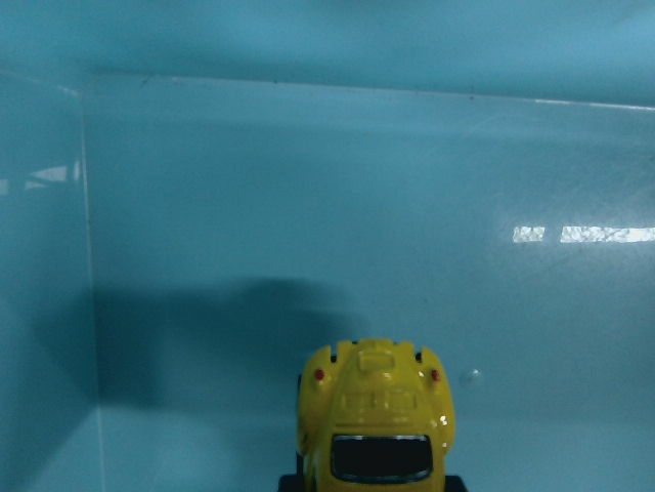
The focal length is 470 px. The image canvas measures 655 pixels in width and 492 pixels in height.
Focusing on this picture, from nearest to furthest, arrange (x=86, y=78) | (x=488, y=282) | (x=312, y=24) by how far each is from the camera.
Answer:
(x=312, y=24) → (x=86, y=78) → (x=488, y=282)

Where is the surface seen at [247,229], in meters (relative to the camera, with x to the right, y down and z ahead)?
(-0.031, -0.006, 0.178)

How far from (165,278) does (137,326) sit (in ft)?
0.076

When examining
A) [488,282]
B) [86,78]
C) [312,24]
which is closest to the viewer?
[312,24]

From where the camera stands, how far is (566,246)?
7.25 inches

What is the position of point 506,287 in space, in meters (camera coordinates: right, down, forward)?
(0.070, 0.017, 0.187)

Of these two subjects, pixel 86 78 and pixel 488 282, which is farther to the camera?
pixel 488 282

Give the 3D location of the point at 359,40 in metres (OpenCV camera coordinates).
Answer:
(0.008, -0.053, 0.122)

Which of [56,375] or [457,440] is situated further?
[457,440]

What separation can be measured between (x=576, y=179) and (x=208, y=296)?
14.7 centimetres

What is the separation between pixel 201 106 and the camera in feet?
0.550

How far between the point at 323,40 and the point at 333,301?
0.098 meters

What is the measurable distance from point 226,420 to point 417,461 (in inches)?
4.19

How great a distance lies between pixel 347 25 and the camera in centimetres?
11.3

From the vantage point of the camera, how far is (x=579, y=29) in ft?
0.350

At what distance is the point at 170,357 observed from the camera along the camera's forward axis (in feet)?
0.621

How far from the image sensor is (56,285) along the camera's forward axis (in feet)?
0.544

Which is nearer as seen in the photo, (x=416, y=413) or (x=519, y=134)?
(x=416, y=413)

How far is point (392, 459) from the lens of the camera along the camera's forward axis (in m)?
0.113

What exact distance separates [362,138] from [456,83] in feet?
0.121

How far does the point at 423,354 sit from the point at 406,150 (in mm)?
75

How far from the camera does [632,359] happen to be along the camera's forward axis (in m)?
0.196

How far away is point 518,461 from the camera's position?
205mm
